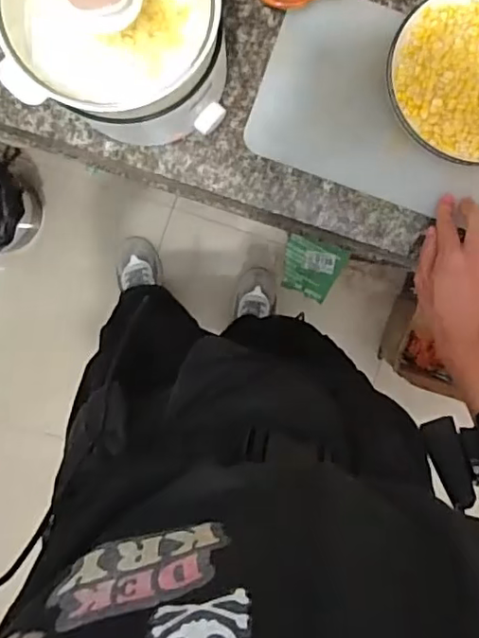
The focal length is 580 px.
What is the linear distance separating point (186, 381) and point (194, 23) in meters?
0.31

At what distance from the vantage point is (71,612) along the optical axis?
0.31 meters

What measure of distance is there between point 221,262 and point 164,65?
90.7cm

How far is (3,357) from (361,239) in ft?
3.50

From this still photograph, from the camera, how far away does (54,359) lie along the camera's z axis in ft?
4.75

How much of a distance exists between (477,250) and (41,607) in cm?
45.3

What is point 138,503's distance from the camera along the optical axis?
39.5 centimetres

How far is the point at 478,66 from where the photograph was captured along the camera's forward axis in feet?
1.79

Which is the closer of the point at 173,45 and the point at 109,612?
the point at 109,612

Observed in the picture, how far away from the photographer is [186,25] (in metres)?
0.47

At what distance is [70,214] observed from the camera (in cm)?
140.7

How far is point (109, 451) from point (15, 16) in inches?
14.51

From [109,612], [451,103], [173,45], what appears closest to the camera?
[109,612]

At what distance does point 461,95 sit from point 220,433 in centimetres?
40.2

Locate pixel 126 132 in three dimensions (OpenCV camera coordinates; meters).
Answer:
(-0.127, -0.212, 0.639)

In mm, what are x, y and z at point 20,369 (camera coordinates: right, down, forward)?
(-506, 106, 1433)

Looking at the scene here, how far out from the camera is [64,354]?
4.752ft

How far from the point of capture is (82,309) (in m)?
1.45

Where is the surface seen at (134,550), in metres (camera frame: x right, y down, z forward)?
(-0.055, 0.121, 0.342)

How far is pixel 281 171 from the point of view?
60.1 cm

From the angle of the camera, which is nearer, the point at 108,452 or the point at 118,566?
the point at 118,566

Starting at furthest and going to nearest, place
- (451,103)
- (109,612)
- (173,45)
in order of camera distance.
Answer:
(451,103) → (173,45) → (109,612)

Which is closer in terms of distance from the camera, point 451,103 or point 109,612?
point 109,612
